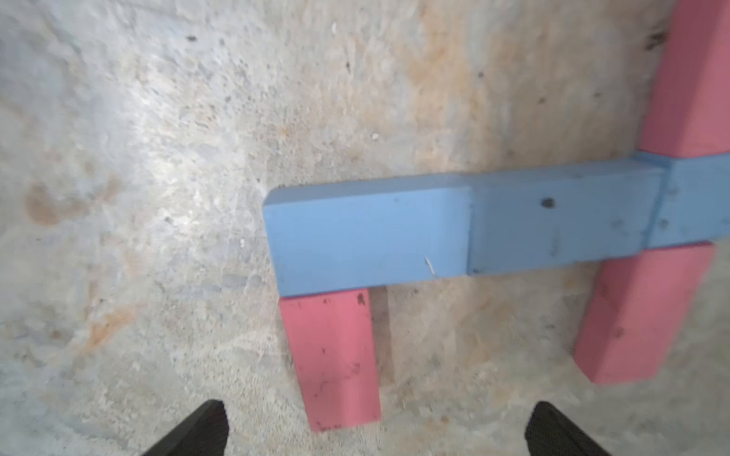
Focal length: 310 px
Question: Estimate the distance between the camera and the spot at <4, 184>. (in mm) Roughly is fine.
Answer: 93

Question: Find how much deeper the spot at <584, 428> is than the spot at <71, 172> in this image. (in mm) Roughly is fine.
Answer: 72

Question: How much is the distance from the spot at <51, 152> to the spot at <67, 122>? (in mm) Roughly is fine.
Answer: 10

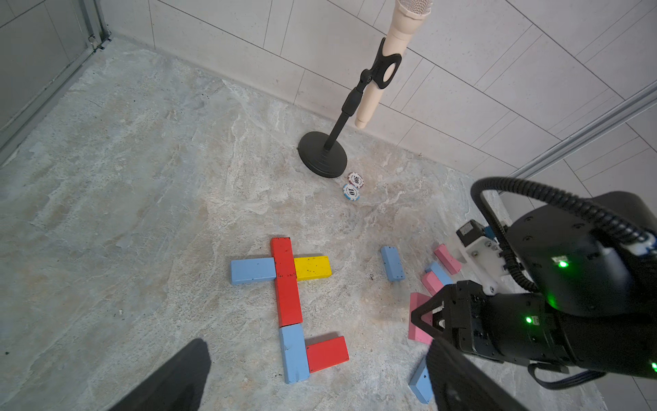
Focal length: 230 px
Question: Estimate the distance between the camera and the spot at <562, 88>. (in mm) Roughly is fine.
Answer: 568

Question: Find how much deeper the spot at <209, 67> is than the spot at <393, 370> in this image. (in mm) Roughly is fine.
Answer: 175

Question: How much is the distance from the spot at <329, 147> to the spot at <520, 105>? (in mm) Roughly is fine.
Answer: 538

